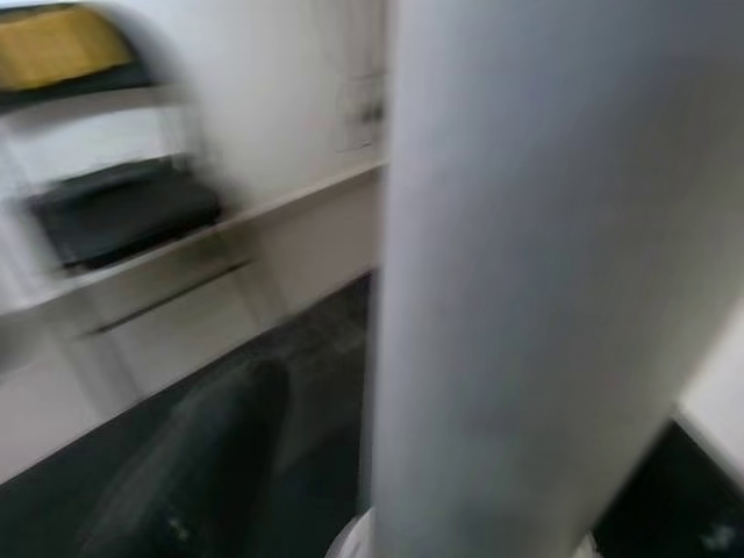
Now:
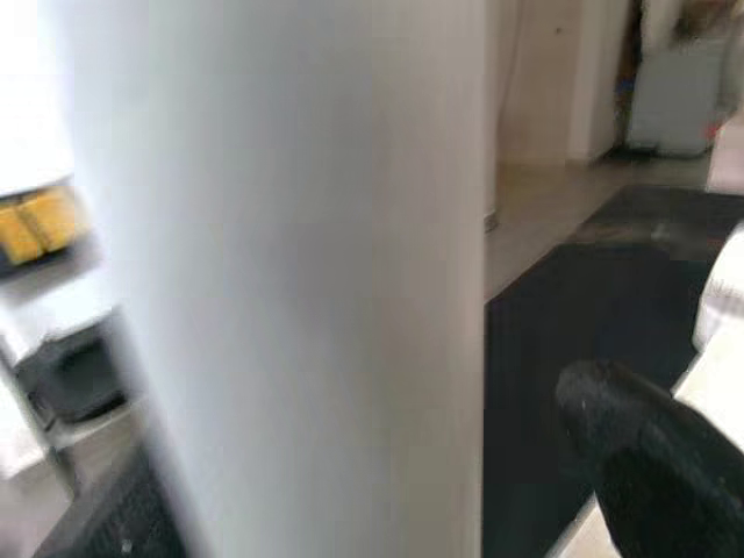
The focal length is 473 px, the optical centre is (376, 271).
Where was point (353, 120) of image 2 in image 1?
out of view
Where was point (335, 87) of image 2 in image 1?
out of view
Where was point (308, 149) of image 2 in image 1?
out of view
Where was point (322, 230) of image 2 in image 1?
out of view
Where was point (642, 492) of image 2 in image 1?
on the gripper
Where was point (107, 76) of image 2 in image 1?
out of view
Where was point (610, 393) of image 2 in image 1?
on the gripper
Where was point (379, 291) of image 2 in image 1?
out of view
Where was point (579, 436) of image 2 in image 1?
on the gripper
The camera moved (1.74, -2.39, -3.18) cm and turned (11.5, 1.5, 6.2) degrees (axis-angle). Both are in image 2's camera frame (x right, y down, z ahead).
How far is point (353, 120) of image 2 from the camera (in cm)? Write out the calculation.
In image 1: out of view, so can't triangulate
Depth by eye: about 5.0 cm
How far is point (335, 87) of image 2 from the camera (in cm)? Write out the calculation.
In image 1: out of view, so can't triangulate
Depth by eye: about 4.9 cm
